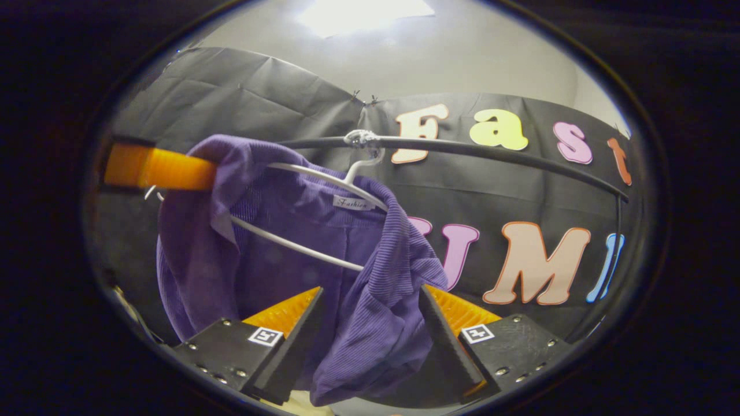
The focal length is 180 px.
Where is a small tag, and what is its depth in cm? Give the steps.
Location: (355, 204)
Edge pixels: (333, 200), (374, 207)
Size in pixels = √((374 - 333)² + (207 - 200)²) = 42 px
Physical size ≈ 4.9 cm
Depth = focal length × physical size / size in pixels = 180 × 4.9 / 42 = 21.0 cm
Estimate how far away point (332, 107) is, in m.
0.830
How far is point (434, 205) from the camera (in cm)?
58.9
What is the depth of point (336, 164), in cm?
78.5
